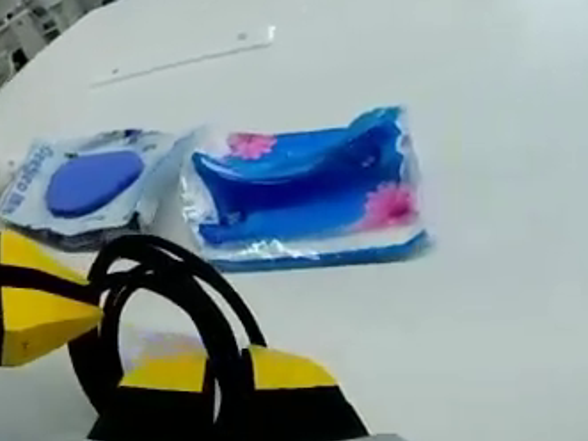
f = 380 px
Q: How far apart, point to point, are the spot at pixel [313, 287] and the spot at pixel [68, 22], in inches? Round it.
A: I get 144 in.
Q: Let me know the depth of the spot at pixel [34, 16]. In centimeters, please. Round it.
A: Around 294 cm.
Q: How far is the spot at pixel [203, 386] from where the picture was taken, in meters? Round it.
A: Approximately 0.08 m.
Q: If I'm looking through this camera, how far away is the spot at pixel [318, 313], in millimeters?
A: 183 mm or so.
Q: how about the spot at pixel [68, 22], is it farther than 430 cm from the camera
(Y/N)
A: N
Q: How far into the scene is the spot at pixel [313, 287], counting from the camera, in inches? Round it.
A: 8 in from the camera.
